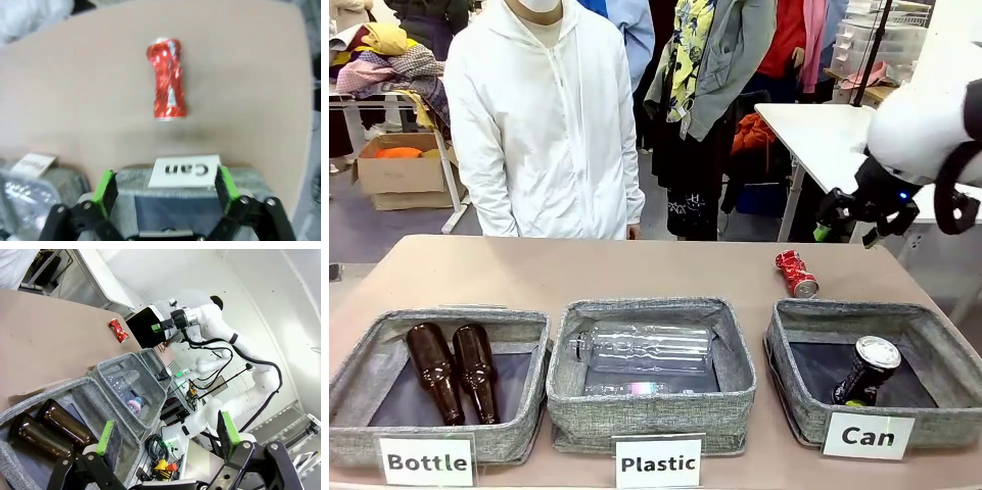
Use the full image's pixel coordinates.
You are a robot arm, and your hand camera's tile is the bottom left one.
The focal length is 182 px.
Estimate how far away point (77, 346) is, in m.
0.549
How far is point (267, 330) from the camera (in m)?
2.679
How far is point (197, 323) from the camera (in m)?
0.841
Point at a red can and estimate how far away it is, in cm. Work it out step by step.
Location: (119, 330)
Edges: (110, 320), (125, 340)
Span in pixels = sqrt((125 - 110)^2 + (340 - 320)^2) = 25 px
Real span ≈ 12.4 cm
Distance from the camera = focal length * real span / span in pixels = 182 * 12.4 / 25 = 90.3 cm
